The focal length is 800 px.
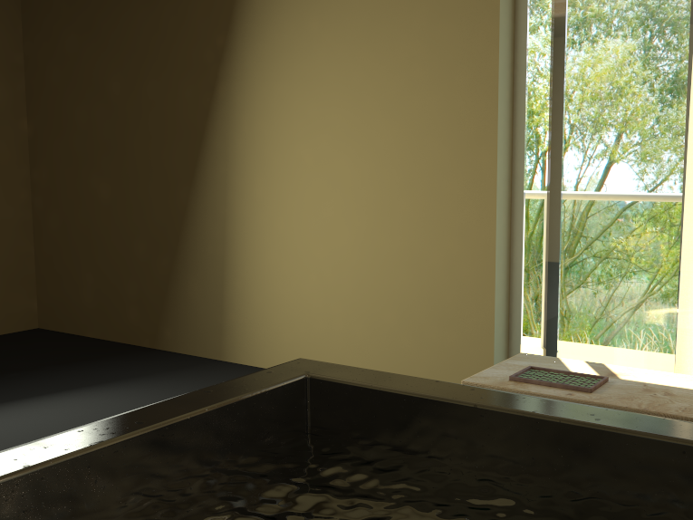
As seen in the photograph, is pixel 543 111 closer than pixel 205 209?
Yes

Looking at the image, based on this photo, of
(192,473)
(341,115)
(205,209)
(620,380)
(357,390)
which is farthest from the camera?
(205,209)

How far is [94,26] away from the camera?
5.18 meters

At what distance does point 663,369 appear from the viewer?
3.45 metres

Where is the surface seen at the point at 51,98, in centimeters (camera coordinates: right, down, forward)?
(-198, -108, 551)

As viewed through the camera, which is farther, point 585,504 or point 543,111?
point 543,111

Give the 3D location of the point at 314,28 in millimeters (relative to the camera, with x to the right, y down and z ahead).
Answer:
(-162, -1195, 4173)

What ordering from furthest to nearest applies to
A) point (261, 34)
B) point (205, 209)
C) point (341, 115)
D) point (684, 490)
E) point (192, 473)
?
1. point (205, 209)
2. point (261, 34)
3. point (341, 115)
4. point (192, 473)
5. point (684, 490)

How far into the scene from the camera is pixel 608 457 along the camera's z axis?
3.90 feet

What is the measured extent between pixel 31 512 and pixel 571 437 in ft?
2.54

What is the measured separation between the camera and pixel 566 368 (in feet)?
9.62

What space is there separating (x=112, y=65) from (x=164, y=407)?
13.9 feet

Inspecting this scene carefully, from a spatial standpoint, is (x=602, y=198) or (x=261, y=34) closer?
(x=602, y=198)

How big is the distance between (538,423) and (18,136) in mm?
5204

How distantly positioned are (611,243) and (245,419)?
2.57 meters

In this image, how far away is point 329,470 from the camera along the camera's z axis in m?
1.34

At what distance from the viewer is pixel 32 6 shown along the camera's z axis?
5533 mm

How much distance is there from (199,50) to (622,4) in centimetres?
239

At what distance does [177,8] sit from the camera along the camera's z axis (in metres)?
4.74

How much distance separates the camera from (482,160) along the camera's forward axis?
3.69 metres

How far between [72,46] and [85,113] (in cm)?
44

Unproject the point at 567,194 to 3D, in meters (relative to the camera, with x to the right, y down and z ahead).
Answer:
(1.01, -0.30, 3.64)

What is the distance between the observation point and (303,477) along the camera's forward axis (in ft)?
4.29
